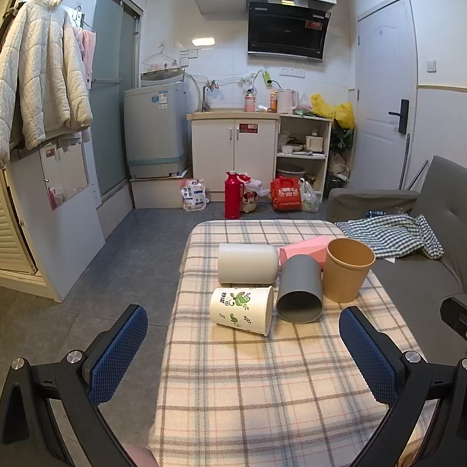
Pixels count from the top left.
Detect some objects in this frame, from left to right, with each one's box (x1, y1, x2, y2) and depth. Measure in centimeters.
washing machine: [124, 69, 190, 179]; 162.3 cm
white cylindrical cup: [210, 286, 274, 336]; 29.8 cm
white cylindrical cup: [218, 243, 279, 285]; 38.8 cm
red thermos: [224, 171, 243, 219]; 169.5 cm
red bag: [270, 176, 301, 211]; 187.3 cm
gray cylindrical cup: [276, 254, 323, 324]; 37.7 cm
brown paper cup: [323, 238, 376, 303]; 41.0 cm
checkered cloth: [337, 214, 444, 259]; 88.1 cm

